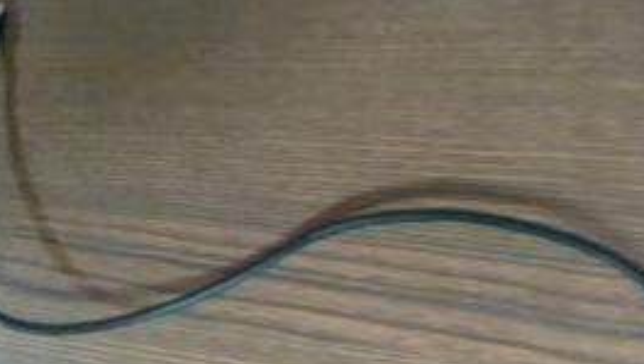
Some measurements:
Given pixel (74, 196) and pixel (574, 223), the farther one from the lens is pixel (74, 196).
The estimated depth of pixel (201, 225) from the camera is 12.6 in.
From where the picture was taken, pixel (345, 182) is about 12.0 in away.
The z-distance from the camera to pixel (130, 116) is 13.1 in.
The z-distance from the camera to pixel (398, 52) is 12.1 in.
